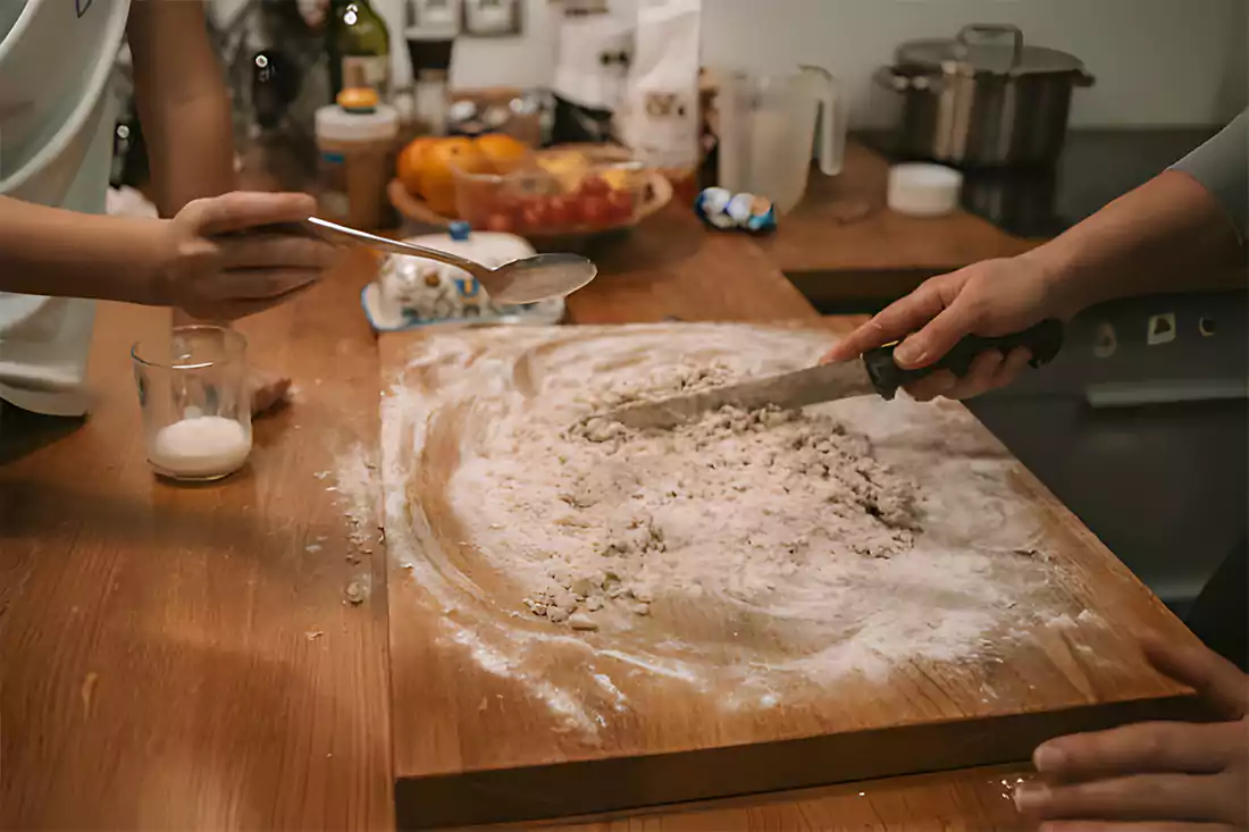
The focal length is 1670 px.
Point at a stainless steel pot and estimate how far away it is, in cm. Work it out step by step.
Position in the image: (983, 99)
Endpoints: (876, 76), (1090, 84)
Apparent size = sqrt((1090 - 876)^2 + (84 - 76)^2) = 214 px
Actual size: about 28.1 cm
Distance = focal length * actual size / apparent size = 1670 * 28.1 / 214 = 219.3 cm
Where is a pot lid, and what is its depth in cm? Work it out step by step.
Position in the image: (989, 51)
Endpoints: (899, 47), (1082, 61)
Apparent size = sqrt((1082 - 899)^2 + (61 - 47)^2) = 184 px
Actual size: about 23.2 cm
Distance = focal length * actual size / apparent size = 1670 * 23.2 / 184 = 210.6 cm
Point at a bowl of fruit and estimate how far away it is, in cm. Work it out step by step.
Position in the image: (527, 188)
Endpoints: (395, 182), (670, 196)
Apparent size = sqrt((670 - 395)^2 + (196 - 182)^2) = 275 px
Actual size: about 33.3 cm
Distance = focal length * actual size / apparent size = 1670 * 33.3 / 275 = 202.2 cm
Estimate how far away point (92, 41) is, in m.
1.544
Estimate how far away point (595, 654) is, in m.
1.301
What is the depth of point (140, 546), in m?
1.441
